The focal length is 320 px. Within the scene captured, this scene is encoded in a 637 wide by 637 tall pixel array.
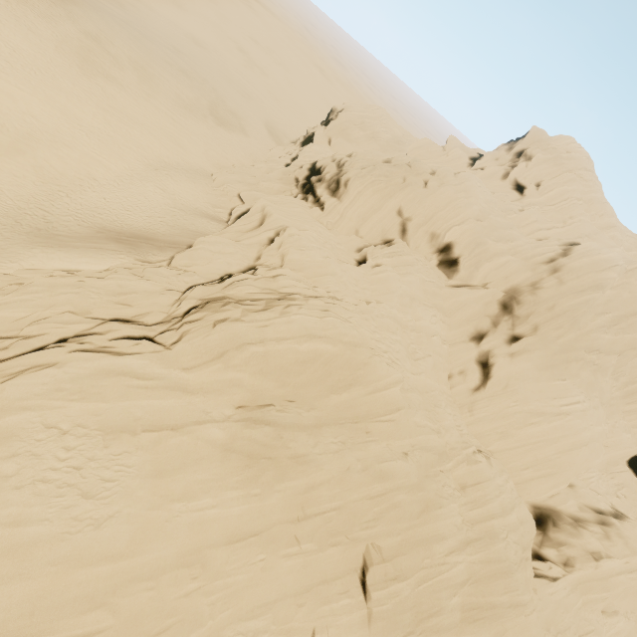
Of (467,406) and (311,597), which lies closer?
(311,597)

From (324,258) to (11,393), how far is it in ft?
54.9

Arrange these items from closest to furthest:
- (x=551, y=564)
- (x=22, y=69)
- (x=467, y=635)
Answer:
(x=467, y=635), (x=551, y=564), (x=22, y=69)

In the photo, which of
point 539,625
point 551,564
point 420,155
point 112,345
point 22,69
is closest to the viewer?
point 112,345

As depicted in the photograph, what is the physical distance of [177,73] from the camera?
4831cm

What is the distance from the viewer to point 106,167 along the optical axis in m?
29.7

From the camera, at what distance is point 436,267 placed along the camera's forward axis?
92.0 ft

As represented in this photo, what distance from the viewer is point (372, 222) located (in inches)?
1121

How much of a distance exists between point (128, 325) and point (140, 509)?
7.33 meters

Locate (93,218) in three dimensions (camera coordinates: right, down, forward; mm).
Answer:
(-18447, -8185, 26062)

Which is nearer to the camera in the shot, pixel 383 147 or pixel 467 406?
pixel 467 406

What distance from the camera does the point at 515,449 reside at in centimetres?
2166

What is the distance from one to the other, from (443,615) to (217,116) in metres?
60.7

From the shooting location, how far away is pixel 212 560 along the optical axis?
1249 centimetres

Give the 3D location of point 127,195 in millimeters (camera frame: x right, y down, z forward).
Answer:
(-17710, -11421, 29594)

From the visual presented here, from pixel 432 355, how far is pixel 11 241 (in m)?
29.2

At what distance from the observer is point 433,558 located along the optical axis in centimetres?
1570

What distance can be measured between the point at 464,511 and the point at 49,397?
1984 centimetres

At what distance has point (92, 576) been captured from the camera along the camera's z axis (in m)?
9.76

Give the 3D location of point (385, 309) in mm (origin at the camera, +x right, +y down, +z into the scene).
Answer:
(4328, -609, 20516)

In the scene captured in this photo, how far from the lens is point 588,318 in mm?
24562

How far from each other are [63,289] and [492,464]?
25371 mm

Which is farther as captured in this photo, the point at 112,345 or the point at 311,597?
the point at 311,597
